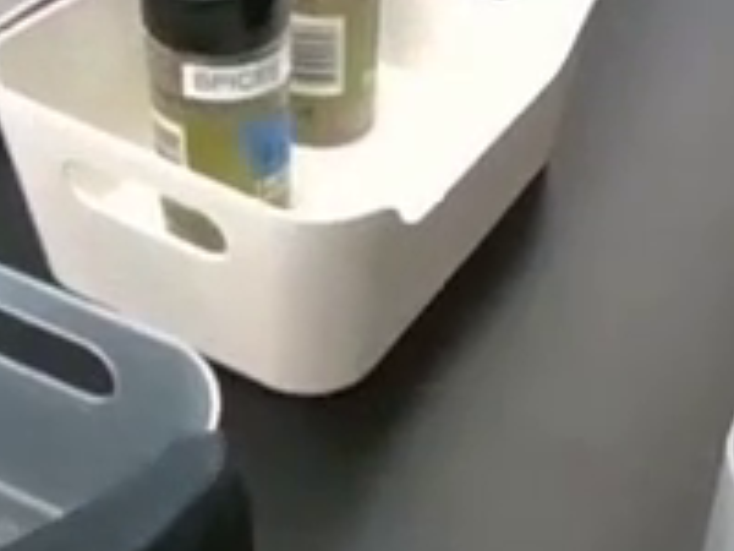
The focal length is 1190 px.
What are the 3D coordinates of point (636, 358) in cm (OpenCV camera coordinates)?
(9.6, 2.9, 41.4)

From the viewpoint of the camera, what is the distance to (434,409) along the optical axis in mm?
394

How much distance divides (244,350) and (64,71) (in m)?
0.112

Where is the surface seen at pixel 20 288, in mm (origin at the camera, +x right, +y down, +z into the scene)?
(-86, 3, 311)

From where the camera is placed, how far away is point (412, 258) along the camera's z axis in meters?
0.383

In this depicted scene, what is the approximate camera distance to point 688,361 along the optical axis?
0.413 m

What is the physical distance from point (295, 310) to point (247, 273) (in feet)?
0.059

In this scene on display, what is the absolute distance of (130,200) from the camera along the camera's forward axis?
1.305 feet

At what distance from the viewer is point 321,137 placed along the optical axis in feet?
1.583

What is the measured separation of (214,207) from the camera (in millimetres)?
343

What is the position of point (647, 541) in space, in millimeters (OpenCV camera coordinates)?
(87, 82, 356)

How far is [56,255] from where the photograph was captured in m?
0.406

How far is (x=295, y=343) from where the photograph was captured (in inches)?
14.69

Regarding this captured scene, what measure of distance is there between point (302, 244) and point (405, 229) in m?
0.037

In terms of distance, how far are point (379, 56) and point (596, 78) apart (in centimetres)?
10.4

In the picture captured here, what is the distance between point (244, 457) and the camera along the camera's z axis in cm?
37.8
